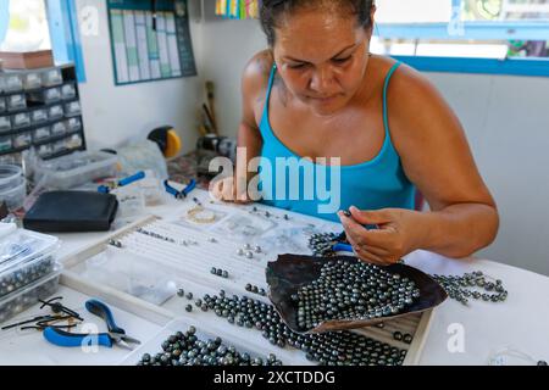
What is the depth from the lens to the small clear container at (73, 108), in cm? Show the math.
Opposite edges: (64, 108), (81, 108)
Actual span parallel to the image plane ≈ 4.9 cm
Span in the image = 81 − 64 = 17 px
Focal length ≈ 440 px
Distance from the camera = focal length × actual span / span in the image = 440 × 4.9 / 17 = 126.8 cm
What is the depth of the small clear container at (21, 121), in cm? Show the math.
Opposite edges: (11, 121), (31, 117)
Actual span parallel to the image plane ≈ 5.2 cm
Span in the image = √((31 − 11)² + (121 − 117)²) = 20 px
Distance from the camera = focal length × actual span / span in the image = 440 × 5.2 / 20 = 114.4 cm
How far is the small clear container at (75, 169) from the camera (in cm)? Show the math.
Opposite edges: (34, 179), (117, 158)
Actual span parallel to the image plane ≈ 22.5 cm
Span in the image = √((117 − 34)² + (179 − 158)²) = 86 px
Distance from the camera = focal length × actual span / span in the image = 440 × 22.5 / 86 = 115.1 cm
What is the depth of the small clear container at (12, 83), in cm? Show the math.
Opposite edges: (2, 86), (22, 86)
Actual span parallel to the image plane ≈ 5.1 cm
Span in the image = 22 − 2 = 20 px
Distance from the camera = focal length × actual span / span in the image = 440 × 5.1 / 20 = 112.2 cm
